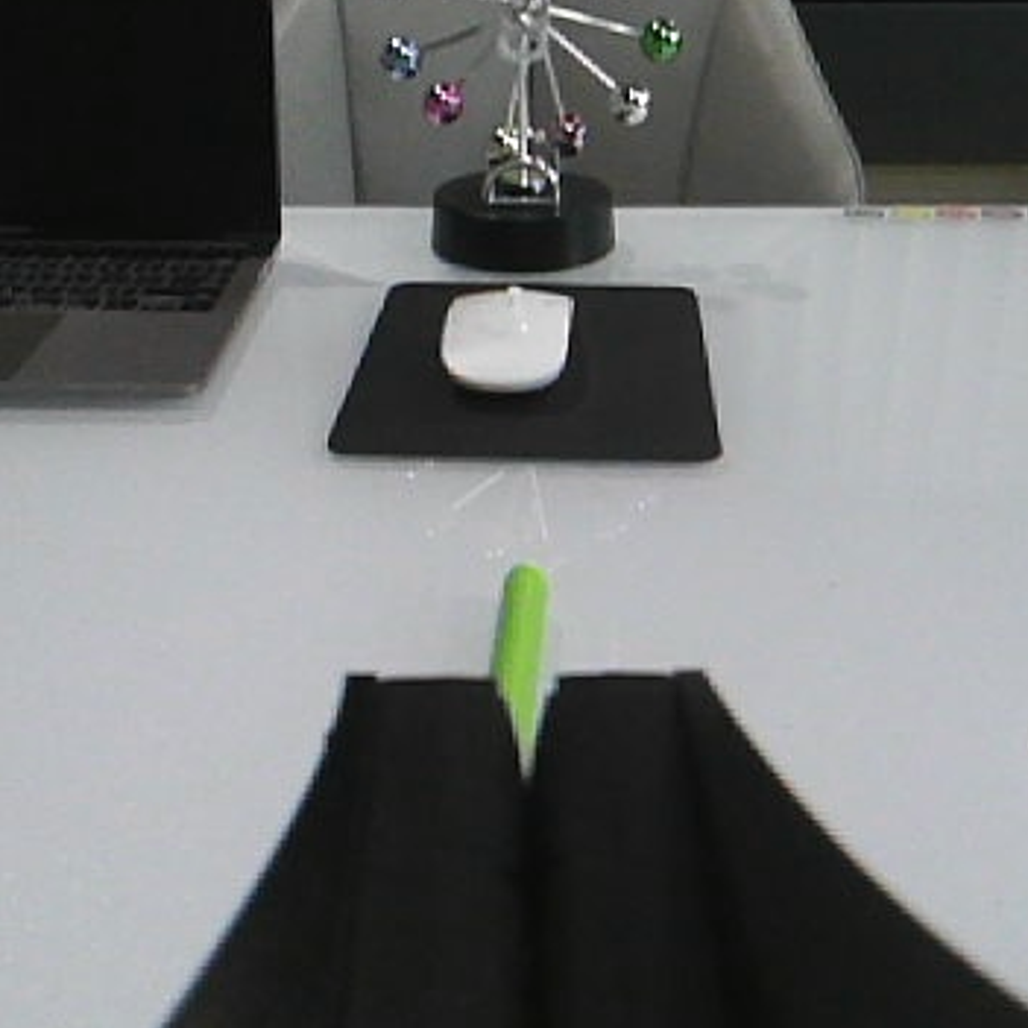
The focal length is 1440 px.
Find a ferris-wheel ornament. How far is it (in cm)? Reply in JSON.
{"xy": [522, 215], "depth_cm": 79.3}
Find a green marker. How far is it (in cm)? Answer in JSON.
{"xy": [522, 601], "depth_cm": 46.1}
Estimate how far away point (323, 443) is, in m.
0.603
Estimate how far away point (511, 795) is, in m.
0.103
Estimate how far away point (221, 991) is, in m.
0.079
